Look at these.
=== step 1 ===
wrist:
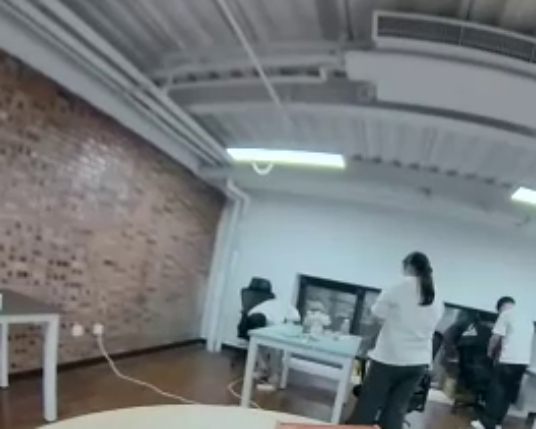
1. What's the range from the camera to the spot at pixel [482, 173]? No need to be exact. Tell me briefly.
10 feet.
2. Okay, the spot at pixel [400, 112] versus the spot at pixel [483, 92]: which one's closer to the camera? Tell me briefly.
The spot at pixel [483, 92], it seems.
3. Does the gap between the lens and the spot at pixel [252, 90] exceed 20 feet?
No.
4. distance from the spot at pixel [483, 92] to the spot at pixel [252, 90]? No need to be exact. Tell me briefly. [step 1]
About 6 feet, straight-line.
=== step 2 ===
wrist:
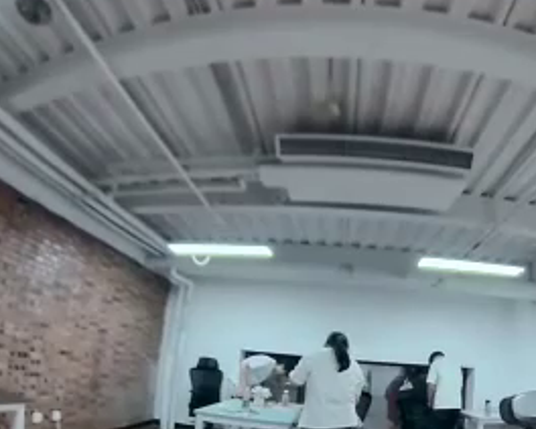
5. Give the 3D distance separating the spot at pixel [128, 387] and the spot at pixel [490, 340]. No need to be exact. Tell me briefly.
Looks like 17 feet.
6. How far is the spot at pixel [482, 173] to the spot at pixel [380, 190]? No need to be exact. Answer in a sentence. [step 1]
I get 4 feet.
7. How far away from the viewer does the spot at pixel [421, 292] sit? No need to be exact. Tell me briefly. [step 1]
Looks like 5 feet.
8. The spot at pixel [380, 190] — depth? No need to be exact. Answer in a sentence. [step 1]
Its depth is about 11 feet.
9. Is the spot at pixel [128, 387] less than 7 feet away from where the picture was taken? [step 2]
No.
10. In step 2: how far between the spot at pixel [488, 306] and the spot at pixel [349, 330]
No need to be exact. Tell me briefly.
Roughly 7 feet in a straight line.
